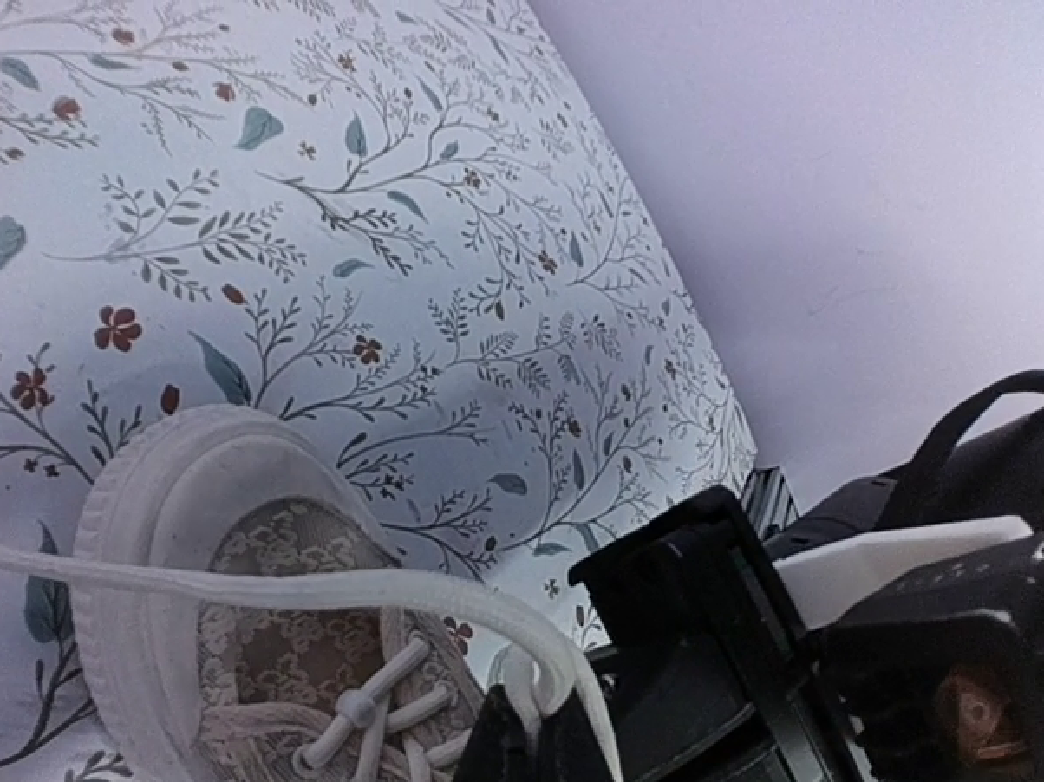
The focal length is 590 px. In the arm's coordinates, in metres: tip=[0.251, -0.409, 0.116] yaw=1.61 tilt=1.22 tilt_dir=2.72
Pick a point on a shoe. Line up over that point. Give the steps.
Shoe: at (267, 710)
Spot straight below the gripper: (532, 707)
Offset right in the image ≈ -0.020 m
Offset up in the image ≈ -0.004 m
Image right, in the arm's axes = (cos(yaw), sin(yaw)) = (cos(1.61), sin(1.61)) = (-0.039, 0.999)
Image up, in the arm's axes = (-sin(yaw), cos(yaw)) = (-0.999, -0.039)
Move = offset right × image right + offset up × image up = -0.020 × (-0.039, 0.999) + (-0.004) × (-0.999, -0.039) = (0.005, -0.020) m
Goal = tip + move = (0.251, -0.409) + (0.005, -0.020) = (0.256, -0.429) m
Distance to move = √(0.005² + (-0.020)²) = 0.021 m
Lined up before moving (within 0.02 m)? 0.021 ≥ 0.02, so no
